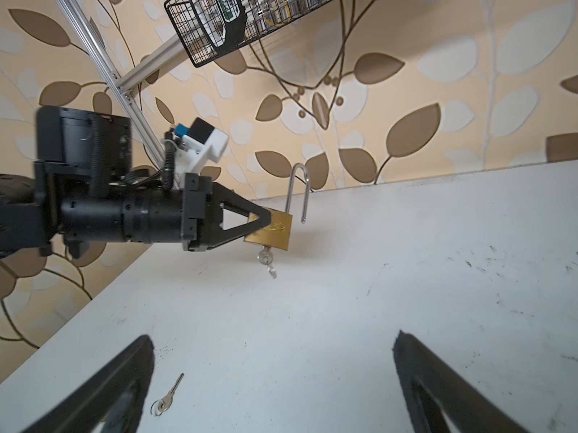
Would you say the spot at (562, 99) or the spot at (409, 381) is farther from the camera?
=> spot at (562, 99)
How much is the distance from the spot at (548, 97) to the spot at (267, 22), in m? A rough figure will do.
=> 0.44
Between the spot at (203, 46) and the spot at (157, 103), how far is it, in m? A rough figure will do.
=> 0.42
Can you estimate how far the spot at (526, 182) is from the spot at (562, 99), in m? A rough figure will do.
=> 0.13
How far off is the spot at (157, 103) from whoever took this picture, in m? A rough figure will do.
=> 0.71
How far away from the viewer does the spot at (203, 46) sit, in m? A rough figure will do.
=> 0.39
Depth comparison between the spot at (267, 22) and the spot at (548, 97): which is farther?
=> spot at (548, 97)
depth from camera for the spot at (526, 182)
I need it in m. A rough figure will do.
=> 0.39
